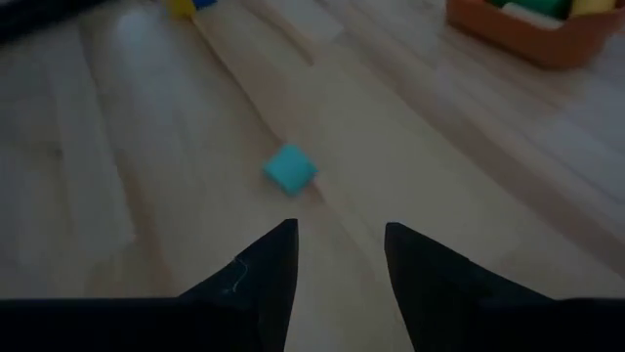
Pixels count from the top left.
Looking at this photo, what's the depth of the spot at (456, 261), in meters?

About 0.074 meters

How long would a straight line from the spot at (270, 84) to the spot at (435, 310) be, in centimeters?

About 29.1 centimeters

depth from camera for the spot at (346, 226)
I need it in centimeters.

About 23.2 centimeters

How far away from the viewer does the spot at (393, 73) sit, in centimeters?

About 30.6 centimeters

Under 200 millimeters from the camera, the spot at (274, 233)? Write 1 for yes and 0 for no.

1

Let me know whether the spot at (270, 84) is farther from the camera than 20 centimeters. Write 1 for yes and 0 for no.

1

